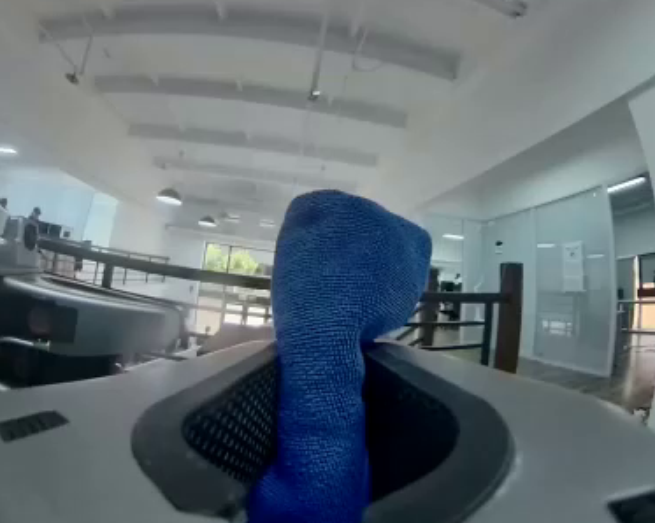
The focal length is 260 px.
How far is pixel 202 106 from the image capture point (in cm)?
358.0

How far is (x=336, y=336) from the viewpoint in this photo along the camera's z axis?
0.10 m

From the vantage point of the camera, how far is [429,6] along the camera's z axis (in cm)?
170.6

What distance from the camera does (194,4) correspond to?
5.899 ft

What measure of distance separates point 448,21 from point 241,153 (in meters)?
4.27

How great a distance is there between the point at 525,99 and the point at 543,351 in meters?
3.37

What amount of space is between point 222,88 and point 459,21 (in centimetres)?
326.8

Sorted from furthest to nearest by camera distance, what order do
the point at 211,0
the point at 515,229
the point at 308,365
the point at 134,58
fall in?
the point at 515,229, the point at 134,58, the point at 211,0, the point at 308,365

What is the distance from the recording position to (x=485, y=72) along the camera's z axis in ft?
6.71

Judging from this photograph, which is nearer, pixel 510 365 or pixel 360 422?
pixel 360 422

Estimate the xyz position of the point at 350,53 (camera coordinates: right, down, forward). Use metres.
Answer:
(0.257, -2.222, 2.328)

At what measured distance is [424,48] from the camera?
2291 millimetres

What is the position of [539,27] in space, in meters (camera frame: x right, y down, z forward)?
(1.762, -1.795, 1.285)

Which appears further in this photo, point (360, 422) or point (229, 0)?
point (229, 0)

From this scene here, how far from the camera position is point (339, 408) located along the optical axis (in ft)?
0.32

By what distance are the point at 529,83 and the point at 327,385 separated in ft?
8.50

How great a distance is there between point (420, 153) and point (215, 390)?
4000 mm

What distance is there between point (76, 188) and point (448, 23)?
684.1 centimetres

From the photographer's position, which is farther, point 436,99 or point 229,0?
point 436,99

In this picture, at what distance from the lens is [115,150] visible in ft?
13.06

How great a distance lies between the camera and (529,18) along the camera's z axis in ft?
4.47

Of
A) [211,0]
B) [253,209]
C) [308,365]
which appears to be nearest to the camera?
[308,365]

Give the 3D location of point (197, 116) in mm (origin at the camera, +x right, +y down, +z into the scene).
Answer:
(-2278, -2436, 3887)
